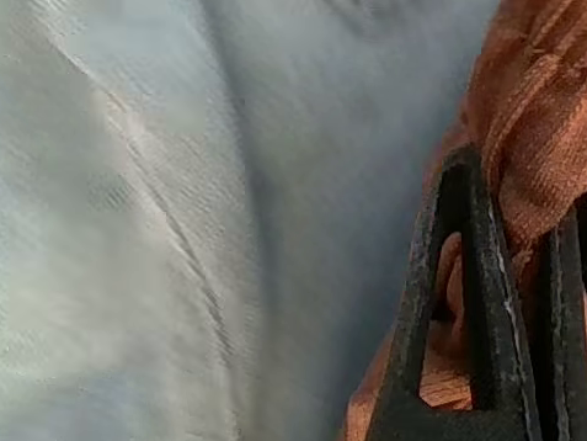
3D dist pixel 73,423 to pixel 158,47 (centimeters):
8
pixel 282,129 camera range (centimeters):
18
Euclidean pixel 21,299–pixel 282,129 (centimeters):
6
